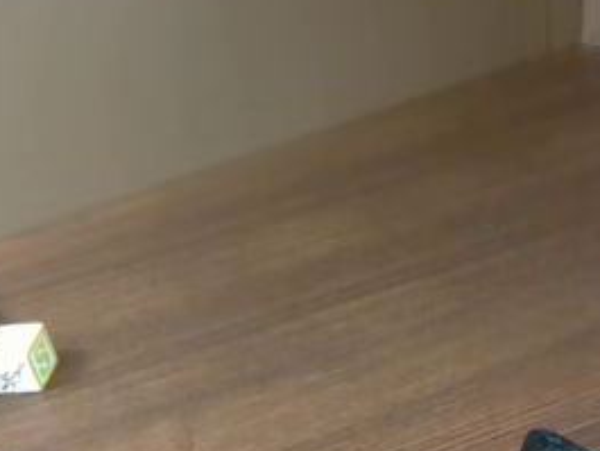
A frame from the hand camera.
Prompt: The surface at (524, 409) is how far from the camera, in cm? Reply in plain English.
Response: Looking through the camera, the surface at (524, 409) is about 35.8 cm away.

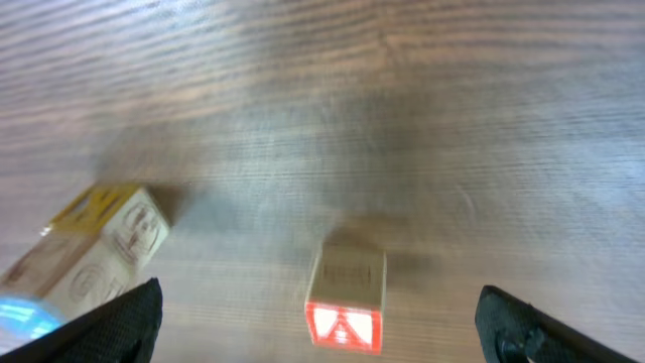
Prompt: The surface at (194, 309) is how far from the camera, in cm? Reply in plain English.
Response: Looking through the camera, the surface at (194, 309) is about 21.8 cm away.

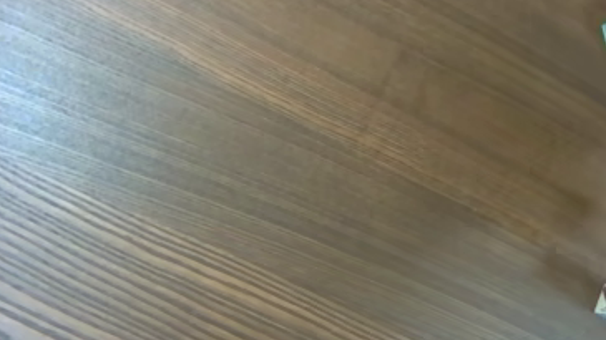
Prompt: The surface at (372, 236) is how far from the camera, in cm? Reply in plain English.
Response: Looking through the camera, the surface at (372, 236) is about 44.3 cm away.

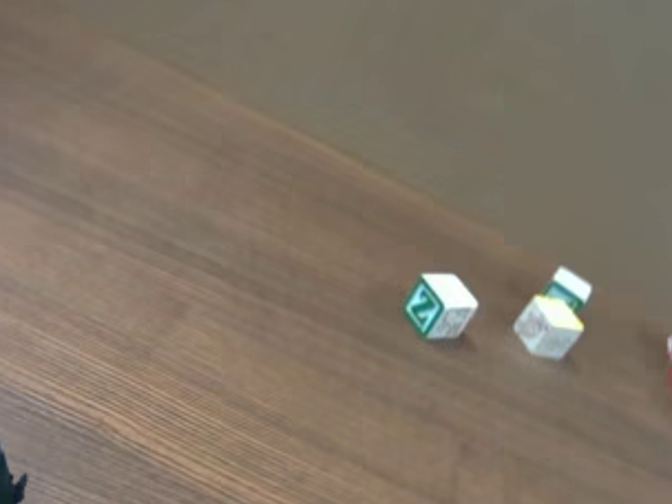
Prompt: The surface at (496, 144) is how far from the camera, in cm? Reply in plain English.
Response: Looking through the camera, the surface at (496, 144) is about 60.7 cm away.

